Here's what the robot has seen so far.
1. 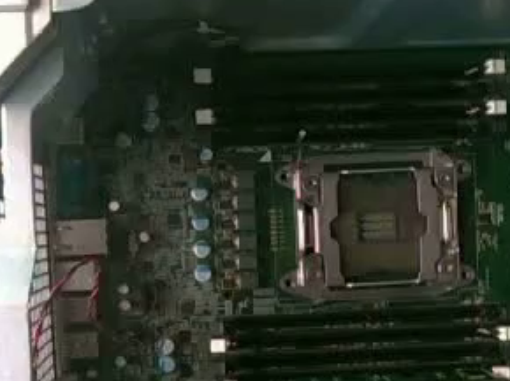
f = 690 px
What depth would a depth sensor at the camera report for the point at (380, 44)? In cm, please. 36.4 cm
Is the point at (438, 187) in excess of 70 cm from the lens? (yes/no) no
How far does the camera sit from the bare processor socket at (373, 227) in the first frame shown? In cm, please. 36.4 cm
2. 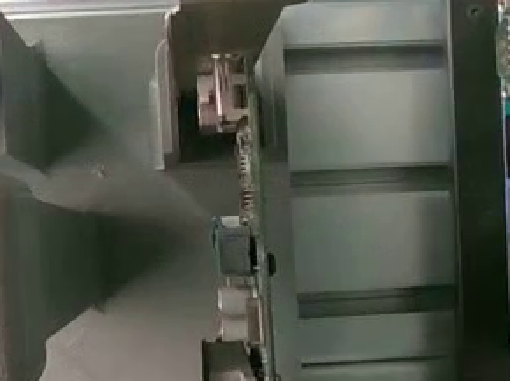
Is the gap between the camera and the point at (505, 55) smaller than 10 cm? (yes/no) no
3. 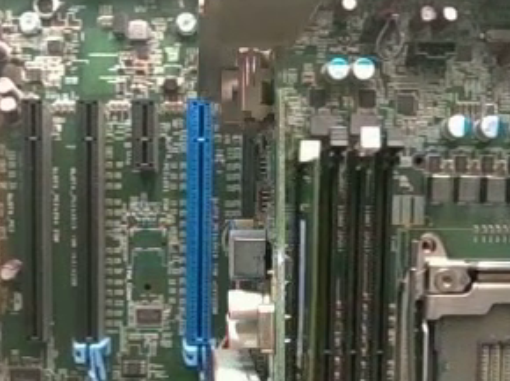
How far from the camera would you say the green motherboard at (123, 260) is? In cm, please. 26.0 cm
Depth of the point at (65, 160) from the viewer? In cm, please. 25.8 cm
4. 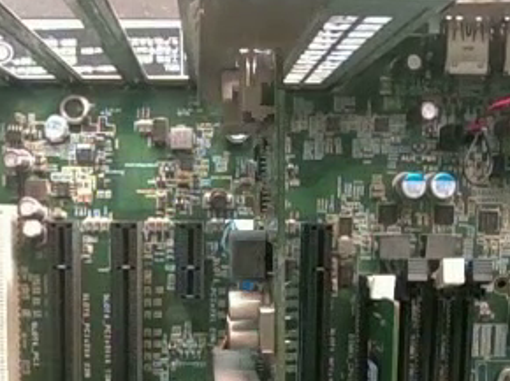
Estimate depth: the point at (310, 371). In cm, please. 22.6 cm
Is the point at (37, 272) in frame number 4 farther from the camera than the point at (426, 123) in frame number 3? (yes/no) no
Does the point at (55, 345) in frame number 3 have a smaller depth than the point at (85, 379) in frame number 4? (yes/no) no
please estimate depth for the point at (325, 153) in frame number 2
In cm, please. 22.9 cm
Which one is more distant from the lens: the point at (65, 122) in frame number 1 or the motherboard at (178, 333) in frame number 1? the motherboard at (178, 333) in frame number 1
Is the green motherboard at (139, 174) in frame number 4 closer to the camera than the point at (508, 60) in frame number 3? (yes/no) yes
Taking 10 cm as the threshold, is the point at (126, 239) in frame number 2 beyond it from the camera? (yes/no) yes
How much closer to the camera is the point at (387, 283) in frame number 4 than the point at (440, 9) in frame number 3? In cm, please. 5.0 cm
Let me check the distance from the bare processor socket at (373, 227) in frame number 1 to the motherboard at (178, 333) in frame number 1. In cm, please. 11.5 cm
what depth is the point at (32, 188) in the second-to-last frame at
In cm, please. 24.8 cm
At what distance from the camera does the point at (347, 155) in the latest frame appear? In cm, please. 23.0 cm
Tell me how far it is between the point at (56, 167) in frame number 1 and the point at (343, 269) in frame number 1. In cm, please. 15.4 cm
